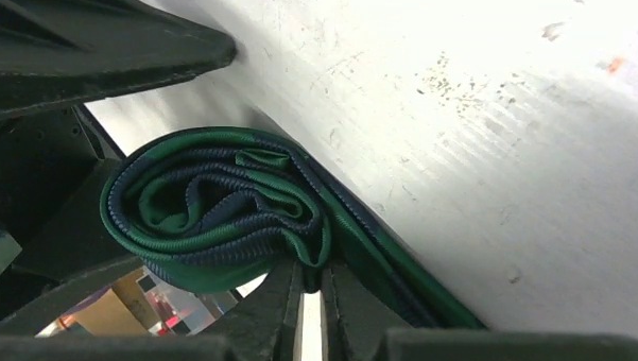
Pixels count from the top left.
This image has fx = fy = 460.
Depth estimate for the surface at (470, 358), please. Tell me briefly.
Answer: That's 3.2 cm.
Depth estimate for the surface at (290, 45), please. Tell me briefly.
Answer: That's 11.3 cm.
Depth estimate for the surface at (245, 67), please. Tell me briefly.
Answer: That's 13.6 cm.
